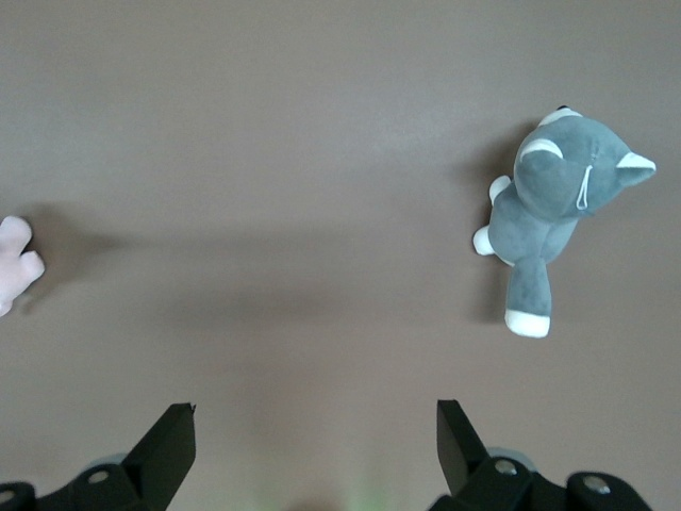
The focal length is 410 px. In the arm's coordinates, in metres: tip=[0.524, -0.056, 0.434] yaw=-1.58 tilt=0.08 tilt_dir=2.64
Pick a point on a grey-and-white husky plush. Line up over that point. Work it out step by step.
Grey-and-white husky plush: at (572, 165)
Where the gripper would land: (343, 243)
Error right in the image ~ 0.241 m
Error up in the image ~ 0.103 m
Image right, in the arm's axes = (cos(yaw), sin(yaw)) = (cos(-1.58), sin(-1.58)) = (-0.009, -1.000)
Image up, in the arm's axes = (-sin(yaw), cos(yaw)) = (1.000, -0.009)
Move = error right * image right + error up * image up = 0.241 * (-0.009, -1.000) + 0.103 * (1.000, -0.009) = (0.101, -0.242) m
New position = tip + move = (0.524, -0.056) + (0.101, -0.242) = (0.625, -0.298) m
Distance to move = sqrt(0.101**2 + (-0.242)**2) = 0.262 m
Lined up already (within 0.02 m)? 0.262 >= 0.02, so no
